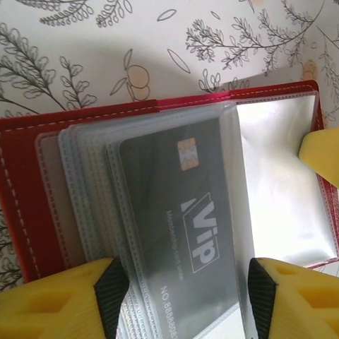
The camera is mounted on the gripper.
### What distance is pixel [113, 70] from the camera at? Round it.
Looks like 10 cm.

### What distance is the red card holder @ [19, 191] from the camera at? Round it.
Looks like 8 cm.

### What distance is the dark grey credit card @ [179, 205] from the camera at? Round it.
Looks like 9 cm.

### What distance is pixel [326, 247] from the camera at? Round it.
Looks like 16 cm.

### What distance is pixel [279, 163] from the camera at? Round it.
Looks like 14 cm.

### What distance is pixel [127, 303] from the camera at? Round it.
Looks like 9 cm.

